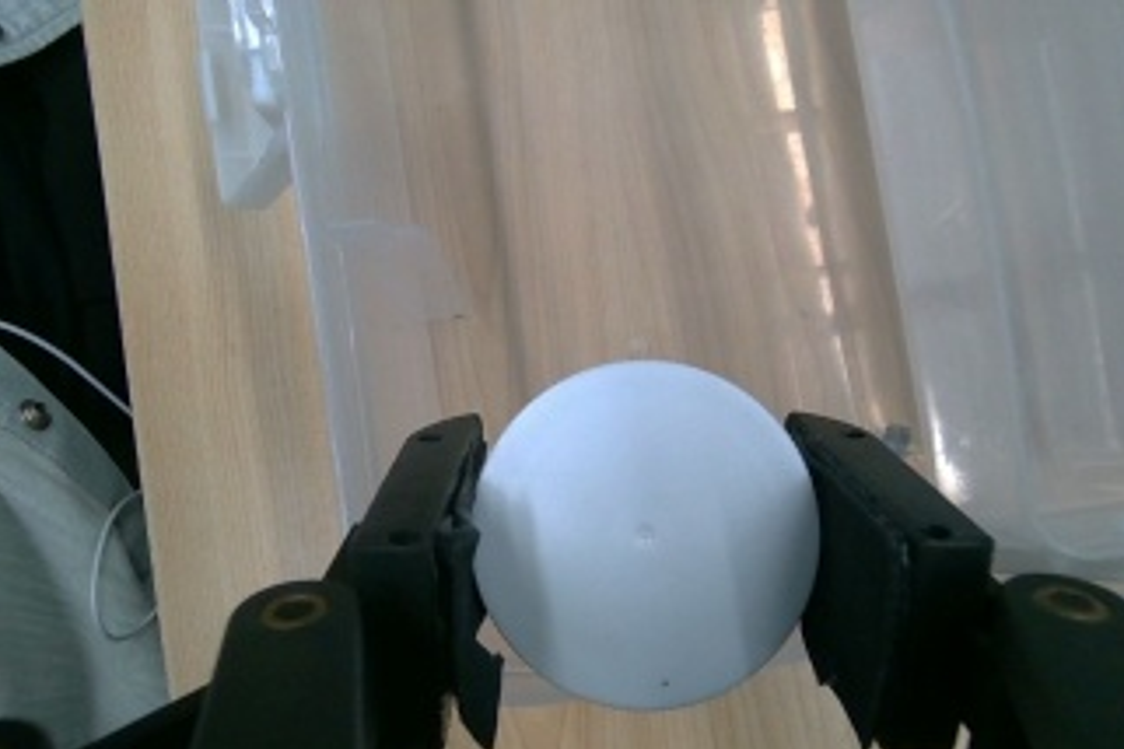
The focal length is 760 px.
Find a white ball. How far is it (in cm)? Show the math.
Position in the image: (646, 512)
Endpoints: (647, 362), (647, 708)
Size in the image = 708 - 362 = 346 px
True size ≈ 3.9 cm
Distance = focal length × true size / size in the image = 760 × 3.9 / 346 = 8.6 cm
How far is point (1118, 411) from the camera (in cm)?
25.7
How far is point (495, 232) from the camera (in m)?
0.255
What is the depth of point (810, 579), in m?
0.087
